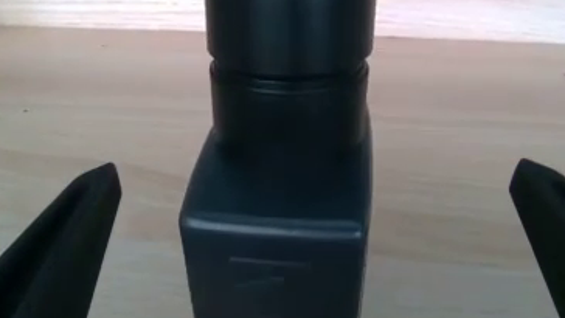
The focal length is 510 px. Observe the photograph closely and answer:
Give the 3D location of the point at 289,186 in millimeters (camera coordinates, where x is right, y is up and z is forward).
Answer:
(1, -5, 90)

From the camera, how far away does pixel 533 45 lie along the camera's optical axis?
16.50 inches

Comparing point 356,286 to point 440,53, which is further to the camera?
point 440,53

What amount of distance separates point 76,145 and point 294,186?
26.2cm

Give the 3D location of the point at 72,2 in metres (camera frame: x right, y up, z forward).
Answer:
(-0.187, 0.139, 0.463)

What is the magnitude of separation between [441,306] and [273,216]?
0.472 ft

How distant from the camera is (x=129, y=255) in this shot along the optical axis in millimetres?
227

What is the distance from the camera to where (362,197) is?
0.289 feet

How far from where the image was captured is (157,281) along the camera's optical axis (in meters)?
0.214

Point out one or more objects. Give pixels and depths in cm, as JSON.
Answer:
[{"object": "bottle", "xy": [284, 292], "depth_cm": 9.0}]

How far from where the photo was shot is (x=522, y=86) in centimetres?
36.6

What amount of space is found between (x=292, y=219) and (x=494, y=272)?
16.5cm

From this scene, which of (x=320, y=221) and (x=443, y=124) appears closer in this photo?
(x=320, y=221)

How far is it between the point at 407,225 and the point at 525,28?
0.263 metres

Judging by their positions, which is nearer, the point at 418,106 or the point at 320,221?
the point at 320,221

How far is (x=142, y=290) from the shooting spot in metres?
0.210

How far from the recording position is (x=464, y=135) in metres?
0.313

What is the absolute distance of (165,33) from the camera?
457 millimetres
